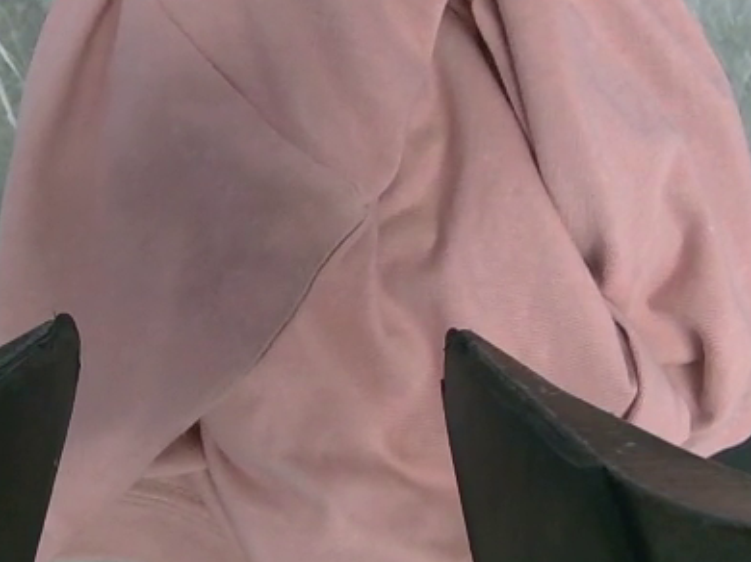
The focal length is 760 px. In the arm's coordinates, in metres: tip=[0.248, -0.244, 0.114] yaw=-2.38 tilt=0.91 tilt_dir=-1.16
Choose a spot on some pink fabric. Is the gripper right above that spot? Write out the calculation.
Pink fabric: at (374, 89)
Going straight down, the gripper lands at: (181, 309)
Gap right in the image ≈ 0.045 m
Gap up in the image ≈ 0.059 m
Image right, in the arm's axes = (cos(yaw), sin(yaw)) = (cos(-2.38), sin(-2.38)) = (-0.724, -0.690)
Image up, in the arm's axes = (-sin(yaw), cos(yaw)) = (0.690, -0.724)
Move = gap right × image right + gap up × image up = 0.045 × (-0.724, -0.690) + 0.059 × (0.690, -0.724) = (0.008, -0.074) m
New position = tip + move = (0.248, -0.244) + (0.008, -0.074) = (0.256, -0.318) m
Length of the move = √(0.008² + (-0.074)²) = 0.074 m
Lined up (within 0.02 m)? 0.074 ≥ 0.02, so no
